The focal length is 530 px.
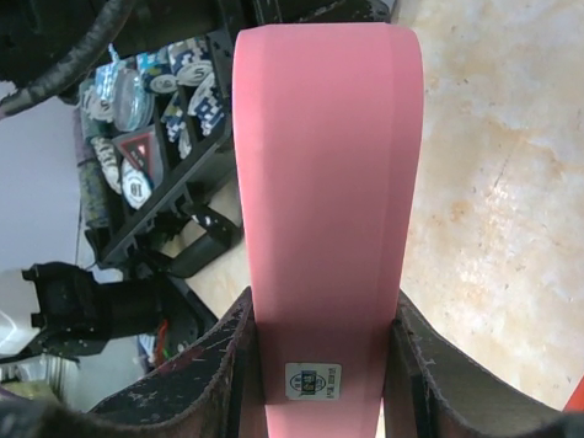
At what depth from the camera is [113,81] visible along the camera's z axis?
52.3cm

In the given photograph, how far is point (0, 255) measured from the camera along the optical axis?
2.695 ft

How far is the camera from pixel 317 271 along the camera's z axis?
0.344ft

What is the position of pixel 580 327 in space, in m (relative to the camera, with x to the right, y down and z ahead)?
(0.139, 0.052, 0.242)

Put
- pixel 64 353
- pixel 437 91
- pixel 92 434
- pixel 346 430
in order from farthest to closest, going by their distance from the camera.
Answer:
pixel 64 353 > pixel 437 91 > pixel 346 430 > pixel 92 434

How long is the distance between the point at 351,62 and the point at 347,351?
0.064m

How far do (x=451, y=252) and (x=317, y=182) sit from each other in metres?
0.230

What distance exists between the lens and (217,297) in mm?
529

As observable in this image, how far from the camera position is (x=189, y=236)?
1.796 feet

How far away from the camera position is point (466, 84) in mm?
289

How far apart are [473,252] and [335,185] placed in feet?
0.723

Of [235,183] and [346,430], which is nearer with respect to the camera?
[346,430]

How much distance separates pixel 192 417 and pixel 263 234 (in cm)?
4.1

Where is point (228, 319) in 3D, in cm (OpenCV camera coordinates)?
(-1.3, 2.1, 11.6)

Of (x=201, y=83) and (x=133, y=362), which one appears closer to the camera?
(x=201, y=83)

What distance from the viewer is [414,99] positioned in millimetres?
85

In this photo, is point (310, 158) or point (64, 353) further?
point (64, 353)

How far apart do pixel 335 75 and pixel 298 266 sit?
3.8cm

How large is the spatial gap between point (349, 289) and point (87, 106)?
53.2 cm

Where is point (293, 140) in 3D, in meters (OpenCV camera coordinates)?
(0.000, -0.013, 0.088)

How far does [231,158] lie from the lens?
422 mm

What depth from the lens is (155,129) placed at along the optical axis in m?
0.486

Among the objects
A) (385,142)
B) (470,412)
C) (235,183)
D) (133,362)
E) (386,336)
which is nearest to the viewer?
(470,412)
